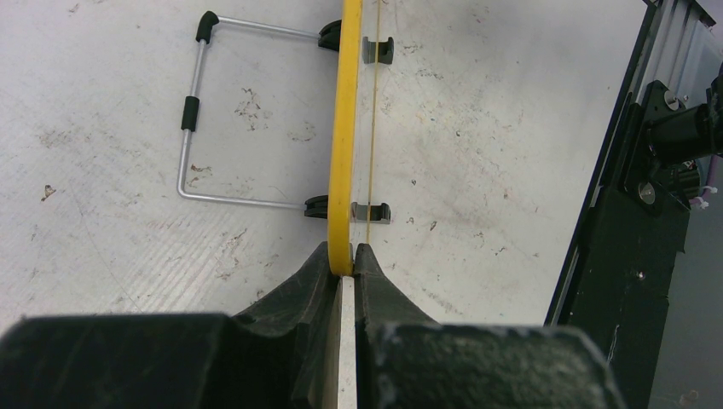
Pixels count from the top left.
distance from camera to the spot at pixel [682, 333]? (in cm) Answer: Approximately 43.9cm
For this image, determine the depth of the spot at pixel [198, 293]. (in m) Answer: Approximately 0.269m
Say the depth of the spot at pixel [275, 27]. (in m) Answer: Approximately 0.328m
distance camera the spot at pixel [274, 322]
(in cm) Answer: Approximately 7.2cm
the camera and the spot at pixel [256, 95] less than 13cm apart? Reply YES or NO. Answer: NO
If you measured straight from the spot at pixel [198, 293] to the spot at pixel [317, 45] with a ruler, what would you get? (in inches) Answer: Approximately 9.4in
